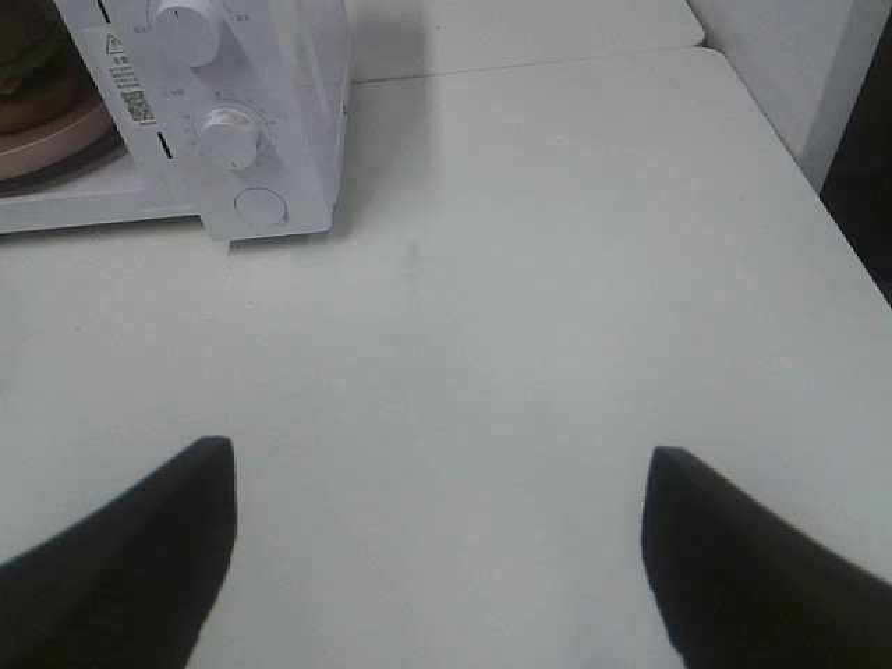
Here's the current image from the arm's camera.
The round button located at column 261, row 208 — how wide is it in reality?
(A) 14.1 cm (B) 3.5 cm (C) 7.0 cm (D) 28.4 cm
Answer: B
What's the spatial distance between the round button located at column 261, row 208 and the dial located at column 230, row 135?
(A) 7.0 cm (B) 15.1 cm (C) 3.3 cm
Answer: A
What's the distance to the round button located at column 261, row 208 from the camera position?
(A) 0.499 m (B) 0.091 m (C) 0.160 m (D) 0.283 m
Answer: A
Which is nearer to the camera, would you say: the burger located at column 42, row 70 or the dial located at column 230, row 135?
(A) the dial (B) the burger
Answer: A
